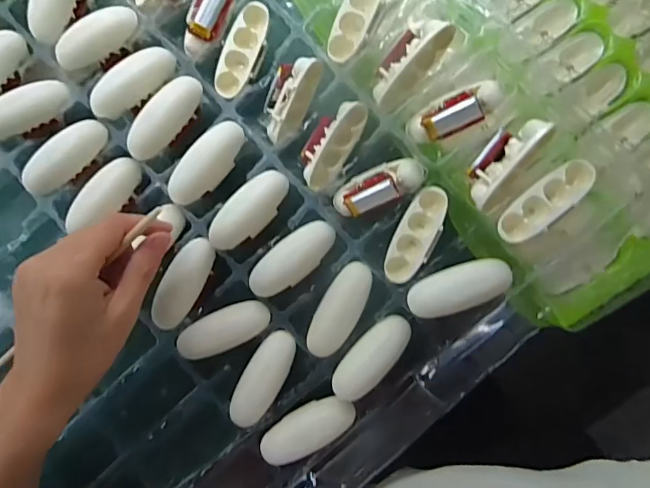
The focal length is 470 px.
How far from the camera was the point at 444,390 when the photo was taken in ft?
1.001

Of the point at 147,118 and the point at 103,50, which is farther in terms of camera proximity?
the point at 103,50

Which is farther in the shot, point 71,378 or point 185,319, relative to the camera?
point 185,319

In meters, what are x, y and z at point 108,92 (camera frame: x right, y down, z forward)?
(-0.152, -0.106, 0.328)

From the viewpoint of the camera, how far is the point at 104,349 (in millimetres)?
255

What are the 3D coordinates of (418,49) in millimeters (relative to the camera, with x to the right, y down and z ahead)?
(58, -121, 290)

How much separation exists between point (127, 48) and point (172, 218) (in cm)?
13.0

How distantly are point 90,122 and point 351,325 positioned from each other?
0.233 m

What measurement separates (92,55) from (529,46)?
32.2 cm

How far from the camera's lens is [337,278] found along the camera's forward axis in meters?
0.315

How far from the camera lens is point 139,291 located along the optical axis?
26.6 centimetres

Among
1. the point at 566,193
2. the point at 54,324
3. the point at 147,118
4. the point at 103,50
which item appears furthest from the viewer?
the point at 103,50

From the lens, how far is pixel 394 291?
1.008ft

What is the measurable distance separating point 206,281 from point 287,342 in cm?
7.2

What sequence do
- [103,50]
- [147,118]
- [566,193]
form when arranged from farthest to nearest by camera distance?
[103,50], [147,118], [566,193]

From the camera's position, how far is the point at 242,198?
32.0cm

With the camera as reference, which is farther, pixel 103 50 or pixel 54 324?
pixel 103 50

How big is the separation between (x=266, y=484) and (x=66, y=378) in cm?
15.7

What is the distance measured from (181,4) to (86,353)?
0.253 meters

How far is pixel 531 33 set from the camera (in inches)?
13.60

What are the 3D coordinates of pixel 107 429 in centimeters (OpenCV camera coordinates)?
(-15.8, 13.5, 34.0)

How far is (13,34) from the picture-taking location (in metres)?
0.343

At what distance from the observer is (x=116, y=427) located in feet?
1.116
